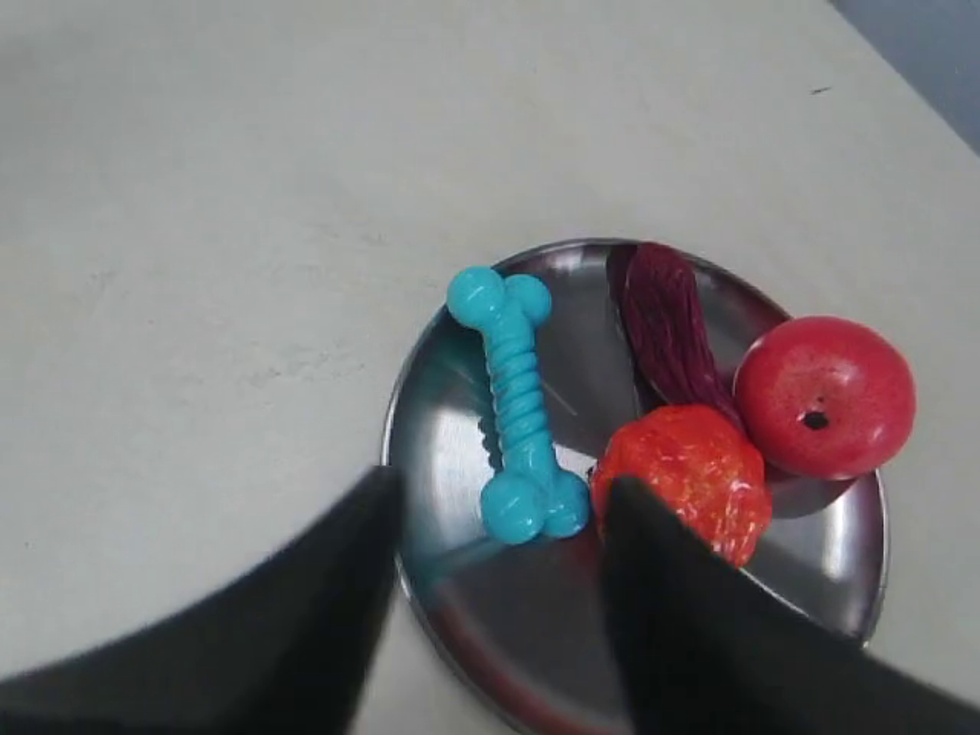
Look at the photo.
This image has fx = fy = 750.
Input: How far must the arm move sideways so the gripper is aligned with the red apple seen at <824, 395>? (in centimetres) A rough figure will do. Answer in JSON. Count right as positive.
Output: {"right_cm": 16}
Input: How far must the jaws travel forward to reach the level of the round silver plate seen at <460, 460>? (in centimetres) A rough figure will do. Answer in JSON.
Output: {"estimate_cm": 23}
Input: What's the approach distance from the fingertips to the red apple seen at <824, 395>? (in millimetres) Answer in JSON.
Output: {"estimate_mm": 222}
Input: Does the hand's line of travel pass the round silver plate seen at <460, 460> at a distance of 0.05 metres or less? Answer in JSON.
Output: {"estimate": false}
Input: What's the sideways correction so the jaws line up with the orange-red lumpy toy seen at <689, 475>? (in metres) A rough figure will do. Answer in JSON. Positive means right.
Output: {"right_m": 0.09}
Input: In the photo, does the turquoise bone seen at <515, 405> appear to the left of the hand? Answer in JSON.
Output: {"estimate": false}
